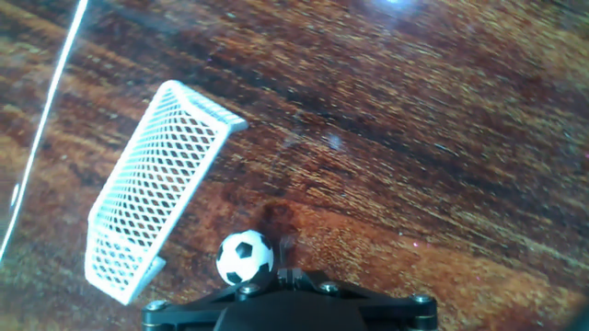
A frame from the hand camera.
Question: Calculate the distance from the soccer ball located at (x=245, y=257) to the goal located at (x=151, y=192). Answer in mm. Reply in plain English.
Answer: The 3D distance between the soccer ball located at (x=245, y=257) and the goal located at (x=151, y=192) comes to 66 mm.

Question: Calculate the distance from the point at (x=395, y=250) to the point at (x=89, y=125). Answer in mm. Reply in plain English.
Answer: The 3D distance between the point at (x=395, y=250) and the point at (x=89, y=125) comes to 220 mm.

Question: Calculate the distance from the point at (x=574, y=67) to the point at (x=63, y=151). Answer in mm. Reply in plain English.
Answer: The 3D distance between the point at (x=574, y=67) and the point at (x=63, y=151) comes to 336 mm.

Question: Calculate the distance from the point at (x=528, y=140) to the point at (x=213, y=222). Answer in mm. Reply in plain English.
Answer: The 3D distance between the point at (x=528, y=140) and the point at (x=213, y=222) comes to 213 mm.

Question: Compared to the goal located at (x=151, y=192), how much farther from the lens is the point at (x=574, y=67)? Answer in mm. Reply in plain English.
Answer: With the goal located at (x=151, y=192) set to zero depth, the point at (x=574, y=67) sits at 39 mm.

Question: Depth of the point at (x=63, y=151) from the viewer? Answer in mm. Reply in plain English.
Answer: The camera depth at the point at (x=63, y=151) is 280 mm.

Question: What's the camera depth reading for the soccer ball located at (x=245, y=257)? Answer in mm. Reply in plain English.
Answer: The range from the camera to the soccer ball located at (x=245, y=257) is 246 mm.

